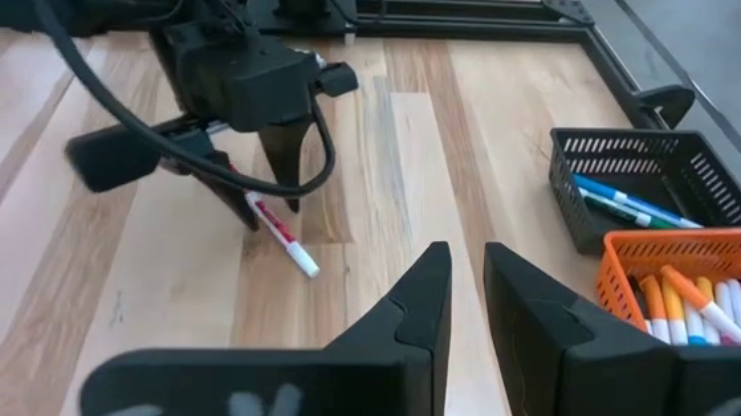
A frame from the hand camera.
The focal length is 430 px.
Panning which way, left or right, would bring the black slotted bin located at (660, 166) through the centre of the view before it exits? Answer in JSON.
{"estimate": "right"}

Suppose the image is mirrored across its horizontal midline. Is the marker located at (664, 213) then right or left of centre? Answer in JSON.
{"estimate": "right"}

Compared with panning left, does panning the camera right carry more or less chance of the marker located at (664, 213) blocking the middle of the view? Answer in JSON.
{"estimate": "more"}

